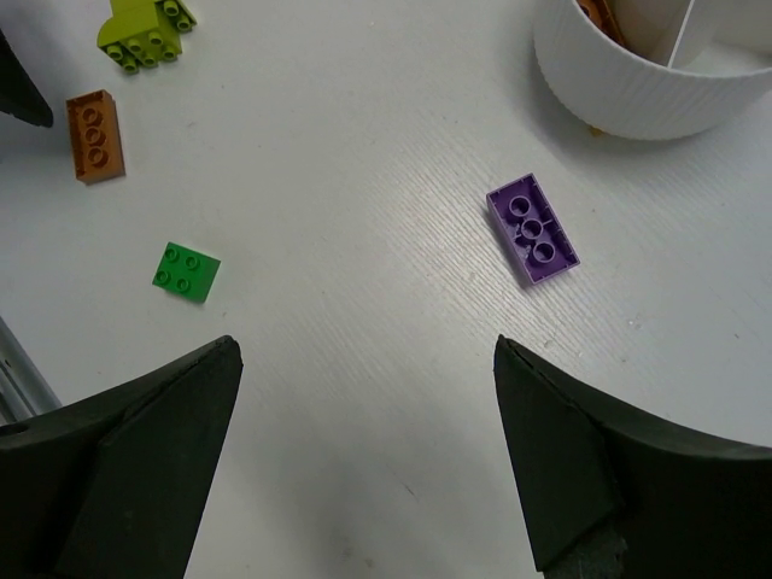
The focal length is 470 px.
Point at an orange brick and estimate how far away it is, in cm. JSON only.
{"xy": [94, 135], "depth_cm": 35.1}
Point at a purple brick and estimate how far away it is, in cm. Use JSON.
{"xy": [534, 238], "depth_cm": 28.8}
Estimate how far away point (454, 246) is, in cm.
31.6
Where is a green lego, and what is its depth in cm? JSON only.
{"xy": [186, 272], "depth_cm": 31.9}
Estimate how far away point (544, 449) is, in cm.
10.5
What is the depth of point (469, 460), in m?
0.300
